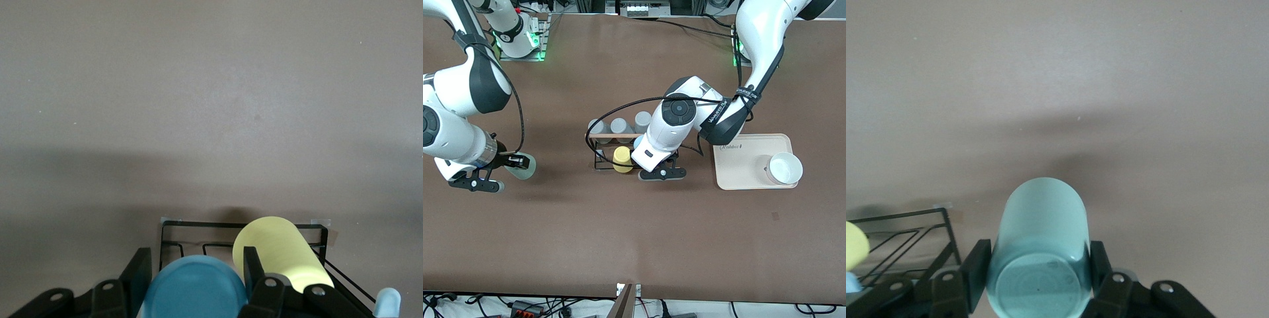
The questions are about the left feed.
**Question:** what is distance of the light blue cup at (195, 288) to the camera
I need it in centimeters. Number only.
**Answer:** 12.4

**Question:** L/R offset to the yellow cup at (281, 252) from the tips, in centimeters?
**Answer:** 6.7 to the right

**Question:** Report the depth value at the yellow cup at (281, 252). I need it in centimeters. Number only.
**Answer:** 21.4

